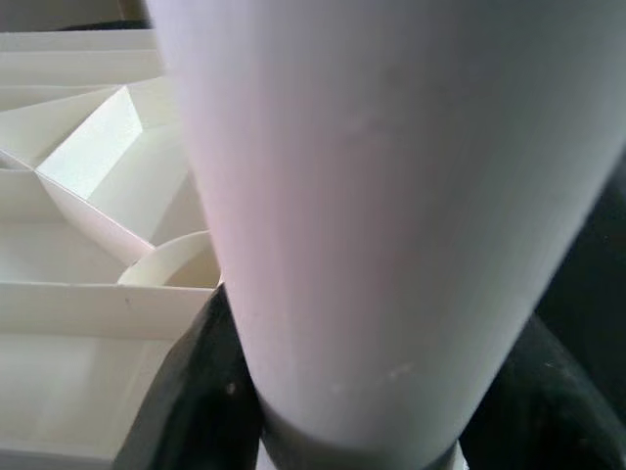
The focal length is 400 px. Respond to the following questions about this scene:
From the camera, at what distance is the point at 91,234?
0.22 meters

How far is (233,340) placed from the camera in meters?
0.06

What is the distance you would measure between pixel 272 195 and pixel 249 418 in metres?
0.04

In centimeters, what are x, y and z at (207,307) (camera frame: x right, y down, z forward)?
(-1.8, 1.4, 6.9)

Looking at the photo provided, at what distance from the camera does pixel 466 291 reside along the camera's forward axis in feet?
0.17

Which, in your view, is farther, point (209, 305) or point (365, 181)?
point (209, 305)

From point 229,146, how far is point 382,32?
0.02 metres

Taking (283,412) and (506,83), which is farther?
(283,412)

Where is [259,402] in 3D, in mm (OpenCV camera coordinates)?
(-9, 28, 64)

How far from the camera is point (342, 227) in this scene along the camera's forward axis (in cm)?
4.8

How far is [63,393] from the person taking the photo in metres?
0.15

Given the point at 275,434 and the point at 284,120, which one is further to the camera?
the point at 275,434

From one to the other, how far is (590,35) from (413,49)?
1.7cm

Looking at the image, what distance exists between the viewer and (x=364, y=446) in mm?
57

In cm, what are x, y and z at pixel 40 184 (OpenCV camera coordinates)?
(-16.3, -2.7, 23.7)

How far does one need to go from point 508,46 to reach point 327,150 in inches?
0.78

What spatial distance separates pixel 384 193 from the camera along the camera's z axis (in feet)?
0.15

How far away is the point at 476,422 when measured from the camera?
0.06 meters

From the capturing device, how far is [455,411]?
5.7cm

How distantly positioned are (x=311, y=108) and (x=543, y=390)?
52 millimetres
